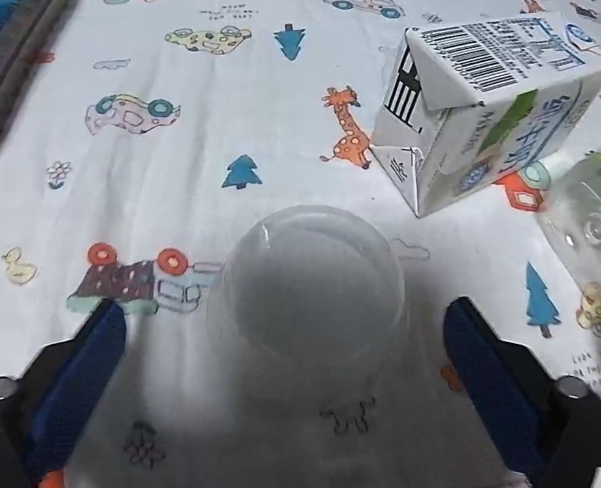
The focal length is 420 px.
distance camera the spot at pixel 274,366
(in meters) 0.134 meters
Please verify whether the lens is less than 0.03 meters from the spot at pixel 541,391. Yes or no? no
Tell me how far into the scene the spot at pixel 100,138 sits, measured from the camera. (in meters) 0.174 meters
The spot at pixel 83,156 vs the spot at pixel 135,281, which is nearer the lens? the spot at pixel 135,281
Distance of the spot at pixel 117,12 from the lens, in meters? 0.223 meters
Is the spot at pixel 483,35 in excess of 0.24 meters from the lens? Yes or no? no
